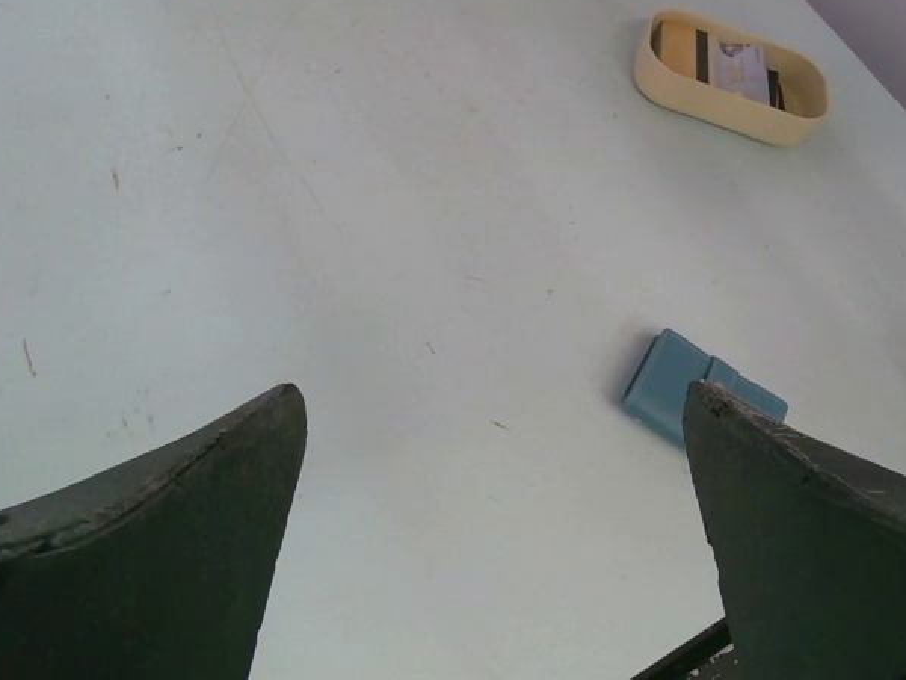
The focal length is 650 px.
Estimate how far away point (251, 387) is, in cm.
40.4
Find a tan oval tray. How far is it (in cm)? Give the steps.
Position in the image: (672, 89)
Endpoints: (638, 46), (826, 112)
Apparent span = sqrt((826 - 638)^2 + (112 - 46)^2) = 199 px
Actual span ≈ 19.6 cm
Distance from the camera = focal length * actual span / apparent span = 650 * 19.6 / 199 = 64.0 cm
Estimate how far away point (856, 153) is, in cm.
66.1
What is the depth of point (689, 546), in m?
0.422
